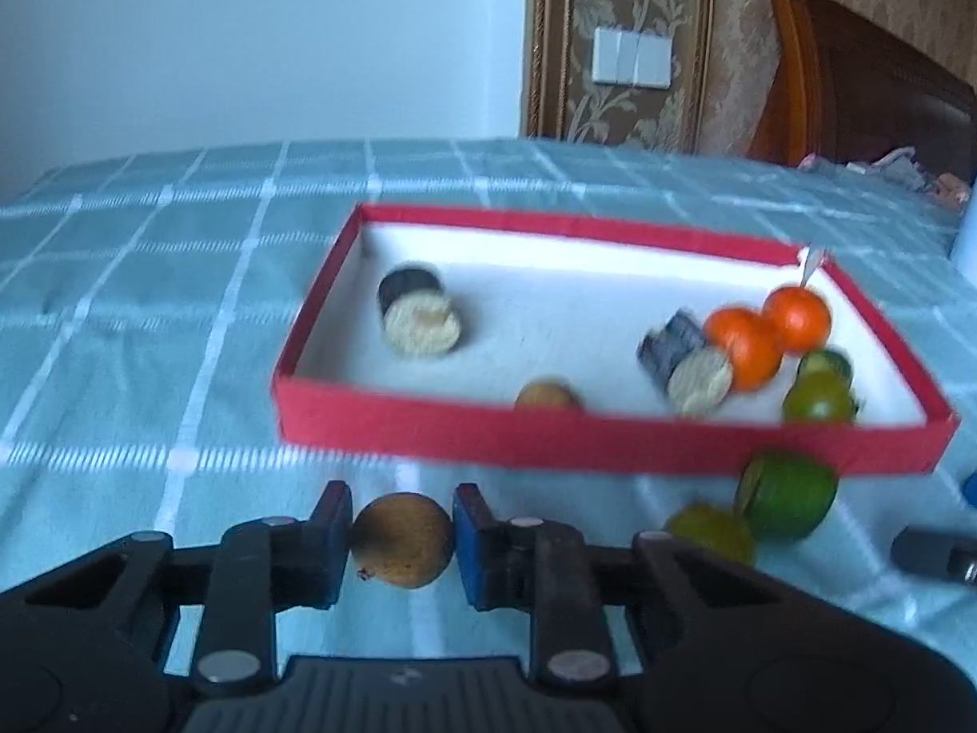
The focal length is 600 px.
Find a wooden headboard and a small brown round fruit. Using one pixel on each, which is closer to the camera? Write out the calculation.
Wooden headboard: pixel (855, 94), depth ≈ 104.1 cm
Small brown round fruit: pixel (552, 394), depth ≈ 21.6 cm
Depths: 21.6 < 104.1
Answer: small brown round fruit
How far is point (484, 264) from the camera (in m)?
0.364
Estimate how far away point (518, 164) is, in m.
0.573
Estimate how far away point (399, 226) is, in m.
0.367
